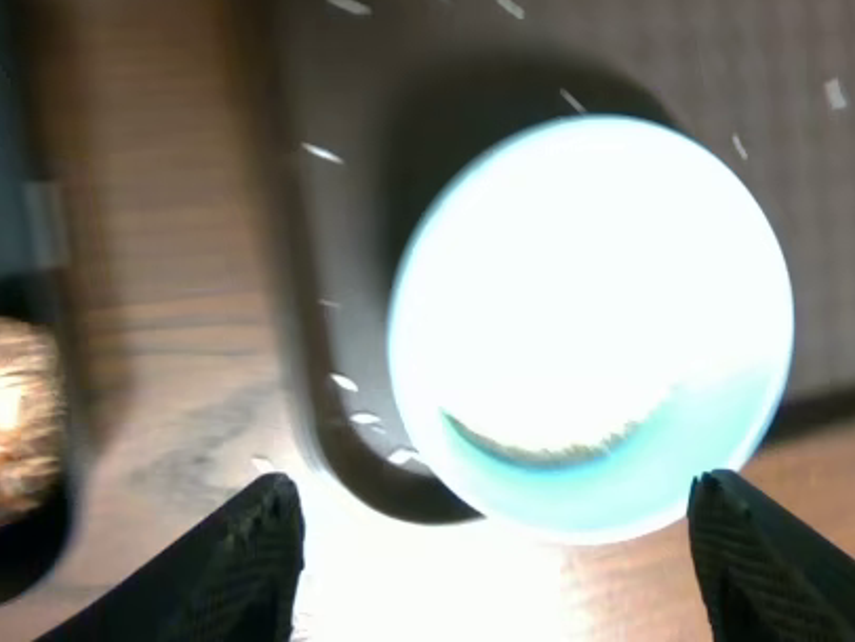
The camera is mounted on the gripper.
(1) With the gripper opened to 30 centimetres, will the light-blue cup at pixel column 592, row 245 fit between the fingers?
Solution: Yes.
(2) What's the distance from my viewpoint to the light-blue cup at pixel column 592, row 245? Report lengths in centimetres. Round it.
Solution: Along the camera's viewing axis, the light-blue cup at pixel column 592, row 245 is 22 centimetres out.
